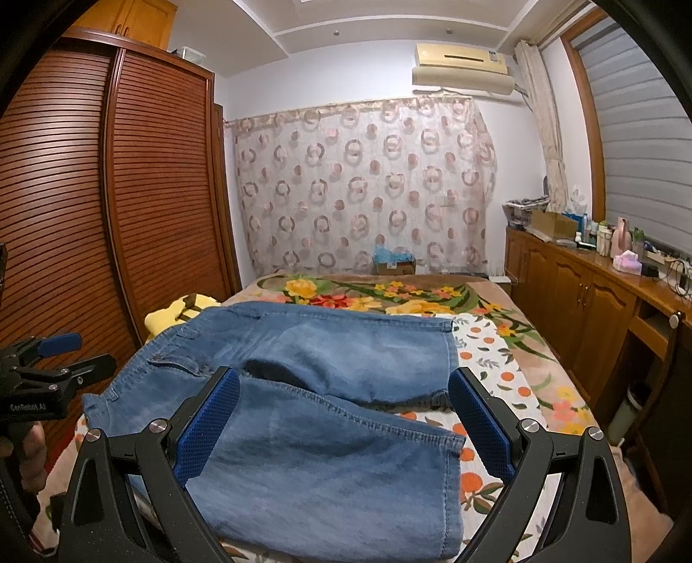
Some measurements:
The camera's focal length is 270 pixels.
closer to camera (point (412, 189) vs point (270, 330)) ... point (270, 330)
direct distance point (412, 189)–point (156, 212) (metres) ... 1.77
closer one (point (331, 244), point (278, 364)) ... point (278, 364)
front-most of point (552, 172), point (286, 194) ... point (552, 172)
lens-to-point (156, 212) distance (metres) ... 0.90
